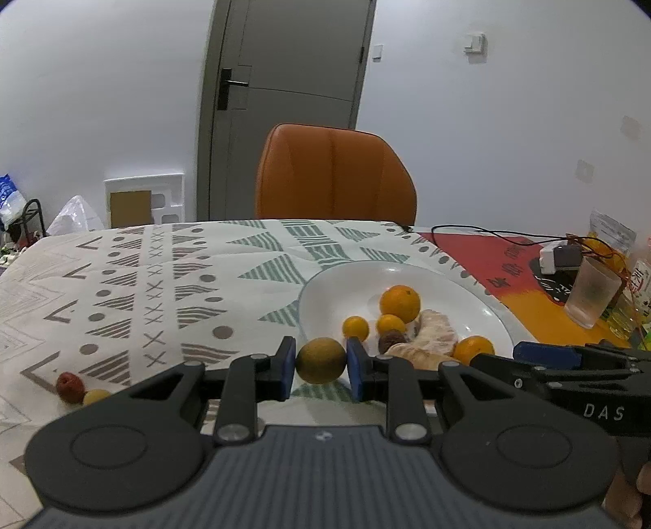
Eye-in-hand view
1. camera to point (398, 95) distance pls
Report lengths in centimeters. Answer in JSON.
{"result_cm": 126.5}
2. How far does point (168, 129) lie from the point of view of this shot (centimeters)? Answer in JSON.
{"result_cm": 128.0}
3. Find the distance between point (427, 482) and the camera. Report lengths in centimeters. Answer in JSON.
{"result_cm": 4.3}
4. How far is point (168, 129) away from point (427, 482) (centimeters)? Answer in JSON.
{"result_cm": 166.9}
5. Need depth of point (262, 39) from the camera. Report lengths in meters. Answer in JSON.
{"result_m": 1.204}
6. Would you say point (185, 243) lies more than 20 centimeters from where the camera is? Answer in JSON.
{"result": true}
